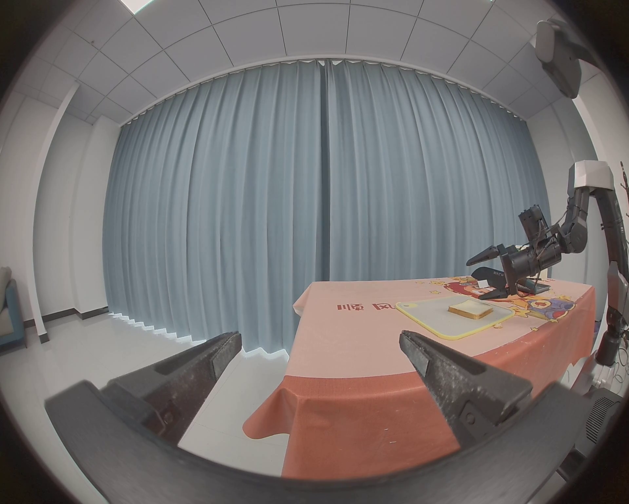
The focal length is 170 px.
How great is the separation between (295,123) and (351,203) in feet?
2.615

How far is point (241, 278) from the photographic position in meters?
1.242

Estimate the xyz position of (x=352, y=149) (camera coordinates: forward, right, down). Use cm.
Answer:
(115.7, 28.9, -78.1)

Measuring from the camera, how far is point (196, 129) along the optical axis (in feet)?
3.976

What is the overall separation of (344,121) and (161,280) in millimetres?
2165

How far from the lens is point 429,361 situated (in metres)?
0.065

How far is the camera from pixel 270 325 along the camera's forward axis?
124.3 cm

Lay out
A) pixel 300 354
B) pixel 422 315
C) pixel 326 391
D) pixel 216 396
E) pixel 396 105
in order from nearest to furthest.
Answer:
pixel 326 391 < pixel 300 354 < pixel 422 315 < pixel 216 396 < pixel 396 105

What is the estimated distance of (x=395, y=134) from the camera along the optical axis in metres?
1.140

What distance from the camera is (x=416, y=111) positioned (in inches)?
43.88

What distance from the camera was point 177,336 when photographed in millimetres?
1286

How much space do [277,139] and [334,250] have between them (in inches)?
38.68

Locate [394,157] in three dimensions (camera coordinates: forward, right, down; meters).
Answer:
(1.149, 0.623, -0.735)

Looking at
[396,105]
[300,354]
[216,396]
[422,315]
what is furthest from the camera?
[396,105]

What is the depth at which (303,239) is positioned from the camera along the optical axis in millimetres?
1190

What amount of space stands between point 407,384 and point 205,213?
1.549m

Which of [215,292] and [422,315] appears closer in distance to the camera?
[422,315]

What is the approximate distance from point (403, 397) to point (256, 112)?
1.826 m

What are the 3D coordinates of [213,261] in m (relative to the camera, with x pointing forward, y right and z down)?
(1.254, -0.818, 0.074)

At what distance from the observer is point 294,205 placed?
3.886ft

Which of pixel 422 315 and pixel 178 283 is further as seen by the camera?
pixel 178 283

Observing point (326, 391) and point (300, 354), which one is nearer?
point (326, 391)

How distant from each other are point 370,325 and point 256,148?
1450 mm
